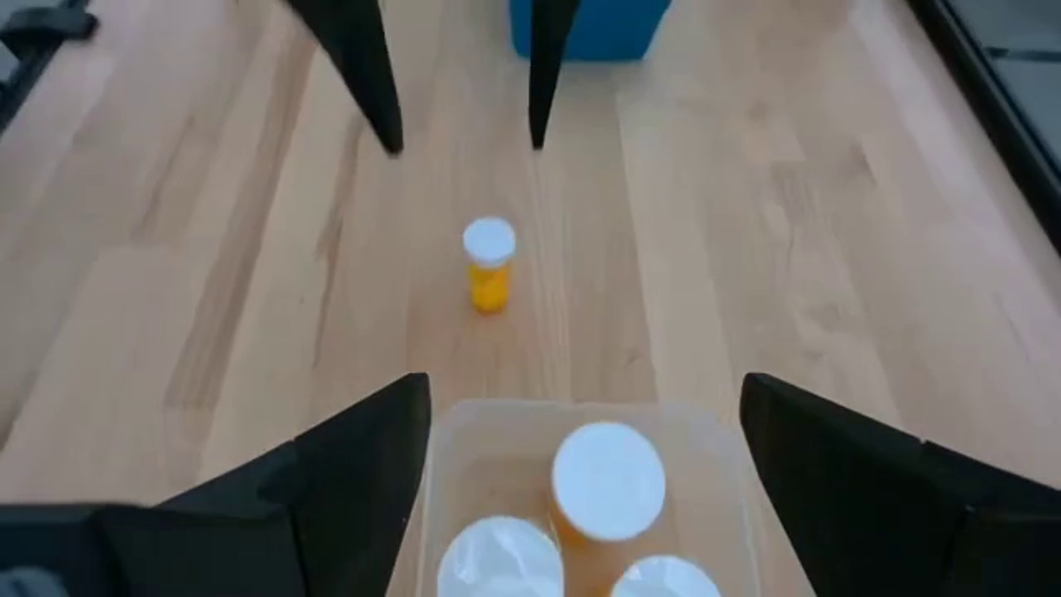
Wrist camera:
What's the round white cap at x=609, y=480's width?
4.4cm

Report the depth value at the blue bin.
40.5cm

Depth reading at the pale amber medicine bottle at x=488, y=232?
26.6cm

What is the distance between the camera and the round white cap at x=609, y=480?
20.5cm

